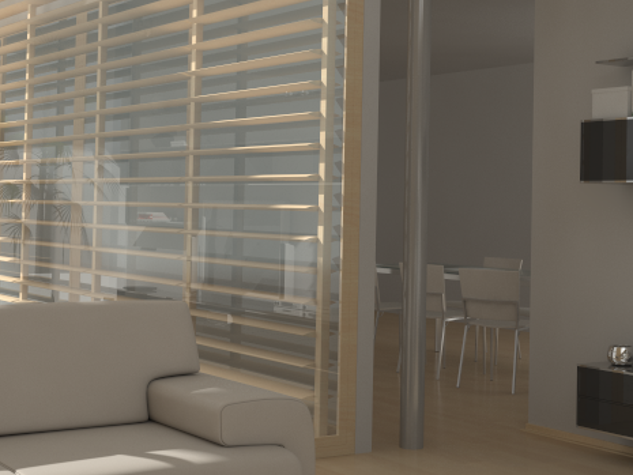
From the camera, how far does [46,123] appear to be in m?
5.04

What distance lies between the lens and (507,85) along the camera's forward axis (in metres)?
12.4

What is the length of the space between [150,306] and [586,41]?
3.03 meters

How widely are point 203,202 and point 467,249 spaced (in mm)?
7717

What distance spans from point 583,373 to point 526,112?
654cm

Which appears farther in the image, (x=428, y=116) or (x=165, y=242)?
(x=428, y=116)

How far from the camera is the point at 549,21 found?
6.52m

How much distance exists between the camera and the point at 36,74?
501 centimetres

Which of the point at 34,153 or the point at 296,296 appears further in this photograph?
the point at 296,296

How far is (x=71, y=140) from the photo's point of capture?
16.7ft

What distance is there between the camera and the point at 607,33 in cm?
617

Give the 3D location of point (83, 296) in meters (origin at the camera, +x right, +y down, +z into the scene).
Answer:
(-0.99, 0.25, 5.16)

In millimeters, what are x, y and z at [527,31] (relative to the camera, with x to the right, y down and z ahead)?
(1760, -1714, 9968)

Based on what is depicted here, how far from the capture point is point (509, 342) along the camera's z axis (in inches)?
438

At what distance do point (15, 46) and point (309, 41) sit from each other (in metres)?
1.45

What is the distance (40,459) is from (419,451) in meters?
2.75

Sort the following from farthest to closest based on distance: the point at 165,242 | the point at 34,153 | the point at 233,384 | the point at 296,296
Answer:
the point at 296,296
the point at 165,242
the point at 34,153
the point at 233,384

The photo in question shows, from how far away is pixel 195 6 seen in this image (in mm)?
5404

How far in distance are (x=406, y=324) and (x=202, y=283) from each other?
1179 mm

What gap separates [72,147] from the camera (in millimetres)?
5110

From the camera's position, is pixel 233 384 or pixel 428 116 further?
pixel 428 116

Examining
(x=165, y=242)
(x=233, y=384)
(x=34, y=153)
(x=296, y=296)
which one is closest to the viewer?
(x=233, y=384)

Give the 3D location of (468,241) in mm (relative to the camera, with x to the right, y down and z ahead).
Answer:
(1625, 41, 12859)
